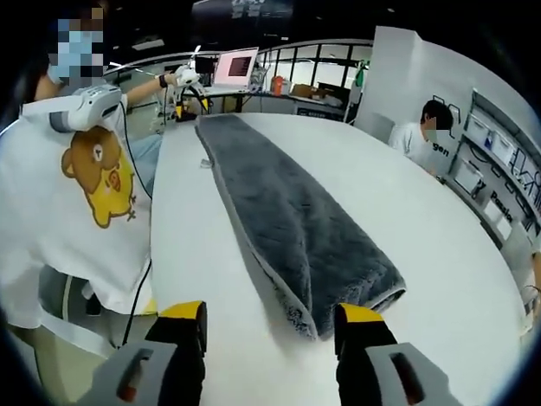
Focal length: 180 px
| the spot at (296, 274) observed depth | 0.161 m |
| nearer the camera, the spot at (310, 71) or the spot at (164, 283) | the spot at (164, 283) |
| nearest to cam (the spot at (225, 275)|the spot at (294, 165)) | the spot at (225, 275) |
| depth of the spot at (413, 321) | 0.142 m |
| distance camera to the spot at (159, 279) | 0.161 m |
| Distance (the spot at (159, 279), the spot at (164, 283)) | 0.008 m |
